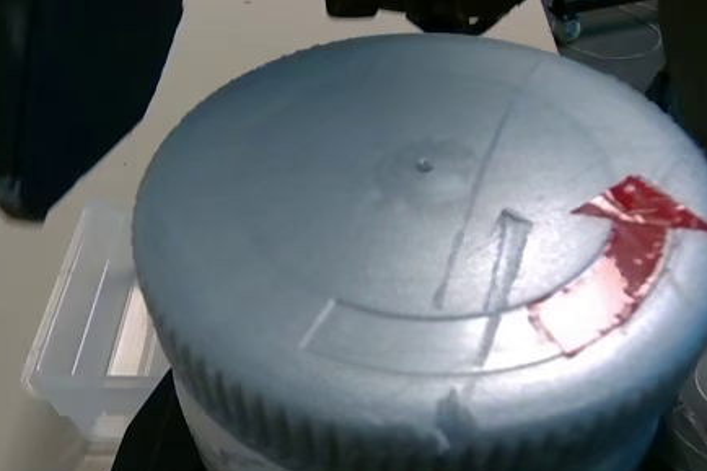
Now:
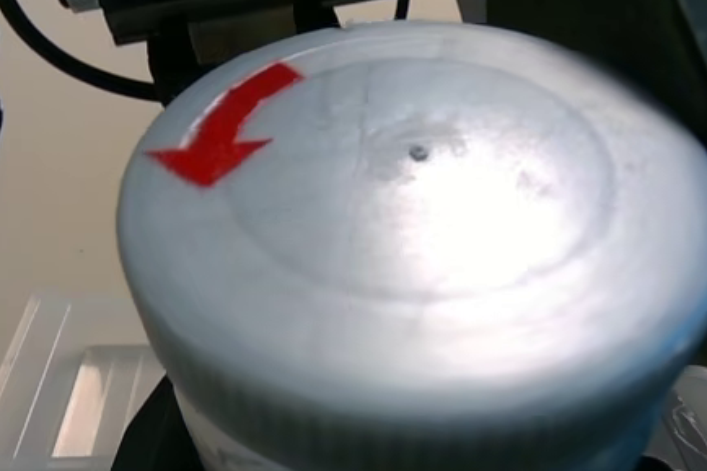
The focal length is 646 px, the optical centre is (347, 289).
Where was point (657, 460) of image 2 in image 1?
on the gripper
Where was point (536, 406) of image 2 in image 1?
moved
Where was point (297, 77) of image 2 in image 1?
moved
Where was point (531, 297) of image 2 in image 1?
moved
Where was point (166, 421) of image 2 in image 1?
on the gripper
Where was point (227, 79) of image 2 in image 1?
moved
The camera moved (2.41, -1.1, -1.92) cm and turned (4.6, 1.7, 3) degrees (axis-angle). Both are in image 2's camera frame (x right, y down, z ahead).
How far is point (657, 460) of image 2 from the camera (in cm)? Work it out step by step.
Same point in image 1: it moves with the camera, so can't triangulate
Estimated depth ≈ 7.8 cm
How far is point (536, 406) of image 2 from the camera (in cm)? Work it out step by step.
Same point in image 1: it moved, so can't triangulate
Estimated depth ≈ 5.2 cm
